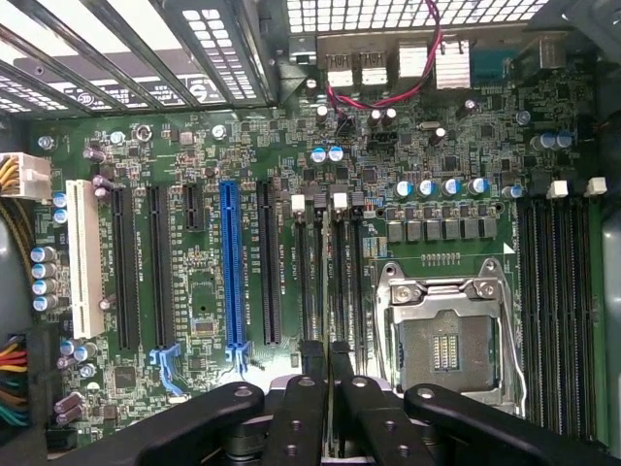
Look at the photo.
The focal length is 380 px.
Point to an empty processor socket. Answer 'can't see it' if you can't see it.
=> 448,342
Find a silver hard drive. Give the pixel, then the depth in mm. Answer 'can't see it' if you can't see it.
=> can't see it
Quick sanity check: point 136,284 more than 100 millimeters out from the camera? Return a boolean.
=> True
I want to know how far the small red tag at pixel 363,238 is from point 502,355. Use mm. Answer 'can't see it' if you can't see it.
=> can't see it
